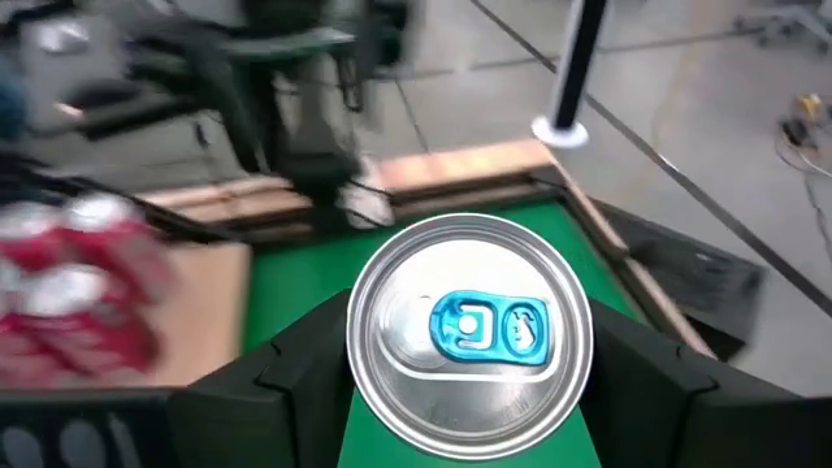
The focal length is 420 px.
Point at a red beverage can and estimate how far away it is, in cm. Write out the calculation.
Position in the image: (33, 246)
Edges: (35, 203), (35, 271)
Span in the image = 271 - 203 = 68 px
Physical span ~ 6.8 cm
Distance from the camera = focal length * physical span / span in the image = 420 * 6.8 / 68 = 42.0 cm
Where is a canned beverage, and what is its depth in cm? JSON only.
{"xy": [469, 320], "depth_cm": 9.4}
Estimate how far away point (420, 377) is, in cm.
9.1
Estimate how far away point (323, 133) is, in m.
0.545
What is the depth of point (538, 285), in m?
0.097
